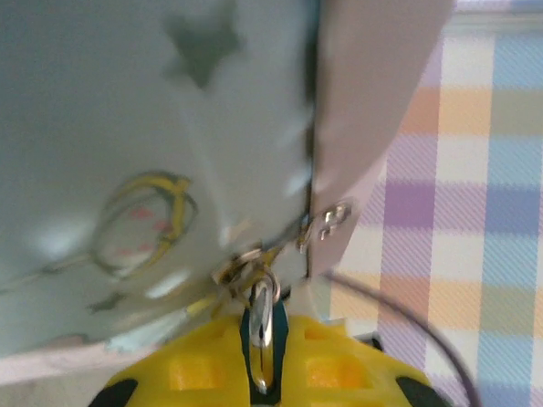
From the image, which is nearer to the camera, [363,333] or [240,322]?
[240,322]

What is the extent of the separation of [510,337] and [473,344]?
65 millimetres

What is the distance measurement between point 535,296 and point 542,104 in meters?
0.34

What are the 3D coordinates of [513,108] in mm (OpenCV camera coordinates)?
(442, -175, 661)

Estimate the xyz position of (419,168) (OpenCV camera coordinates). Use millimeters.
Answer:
(277, -66, 677)

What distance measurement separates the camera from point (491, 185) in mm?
660

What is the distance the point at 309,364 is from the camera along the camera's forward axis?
0.07m

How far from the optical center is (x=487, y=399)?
0.65 m

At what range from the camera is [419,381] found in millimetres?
62

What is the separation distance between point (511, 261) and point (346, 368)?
2.355ft

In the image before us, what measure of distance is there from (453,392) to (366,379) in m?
0.74

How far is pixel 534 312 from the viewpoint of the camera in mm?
643

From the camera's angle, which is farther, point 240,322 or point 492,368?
point 492,368

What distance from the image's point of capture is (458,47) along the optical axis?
0.68 metres

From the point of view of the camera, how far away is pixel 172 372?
0.07m

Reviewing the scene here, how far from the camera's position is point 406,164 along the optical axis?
68.0cm

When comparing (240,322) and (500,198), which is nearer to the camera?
(240,322)
